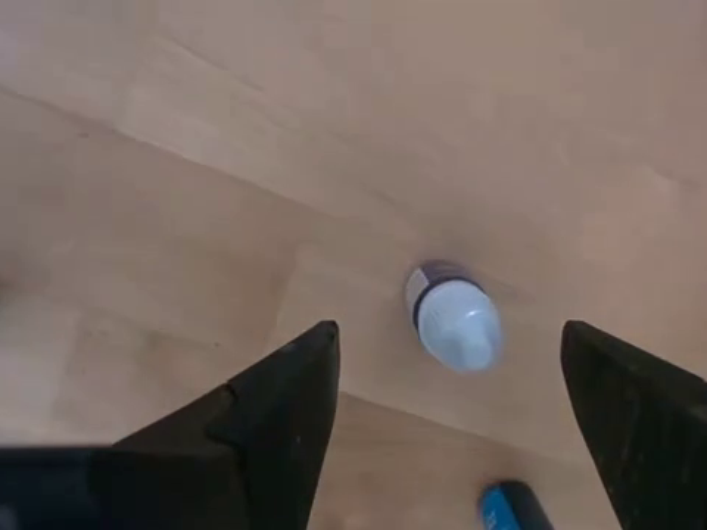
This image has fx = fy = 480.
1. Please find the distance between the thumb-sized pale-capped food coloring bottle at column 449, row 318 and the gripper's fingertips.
10 mm
